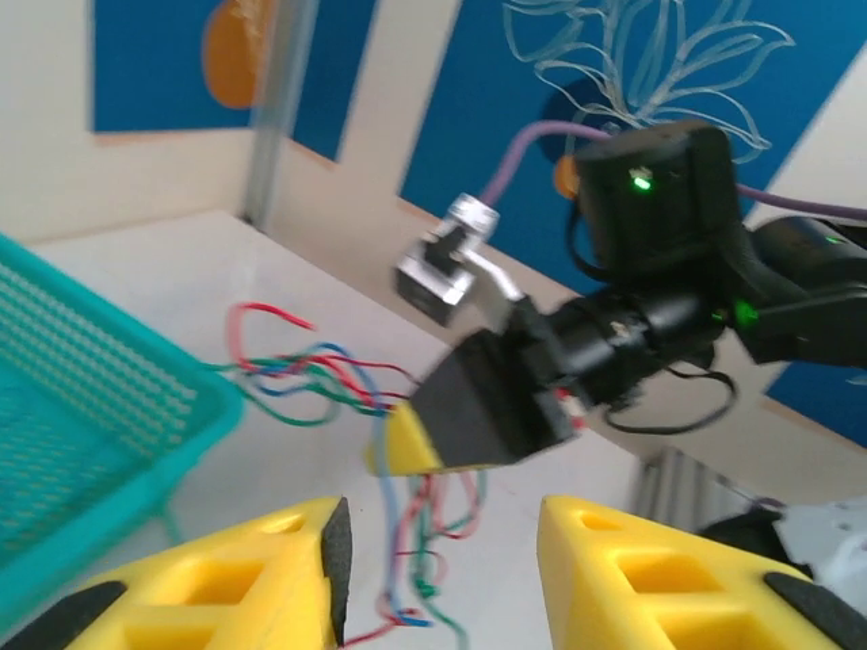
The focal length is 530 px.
<question>How far do the arm's fingertips sit from the teal basket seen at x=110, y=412? No need to be exact. Spell it out.</question>
<answer>Sixteen inches</answer>
